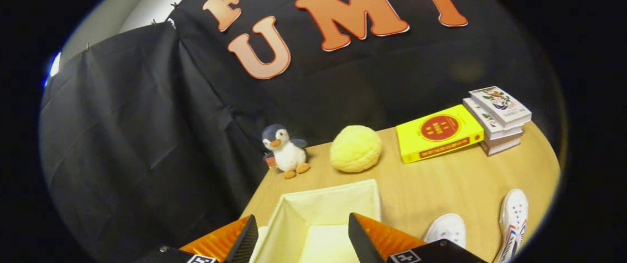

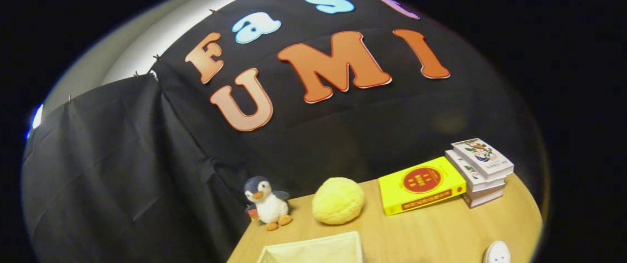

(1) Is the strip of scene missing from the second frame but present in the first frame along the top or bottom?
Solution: bottom
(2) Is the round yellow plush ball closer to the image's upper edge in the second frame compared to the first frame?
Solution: no
